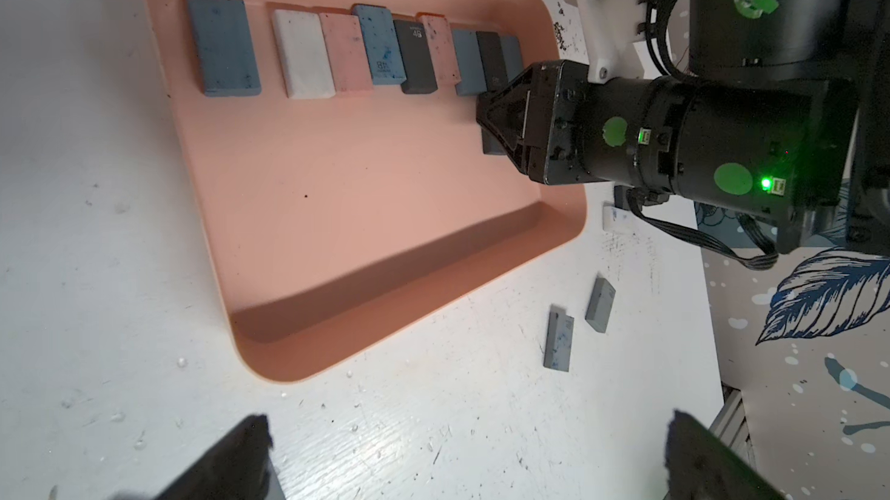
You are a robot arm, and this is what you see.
is the blue-stained grey eraser near (219,18) left of the gripper?

Yes

To bring the blue-stained grey eraser near (219,18) to the blue eraser near (380,40), is the motion to the right or to the left in the image?

right

If the goal is to close the gap to the blue eraser near (380,40), should the gripper travel up or down in the image?

up

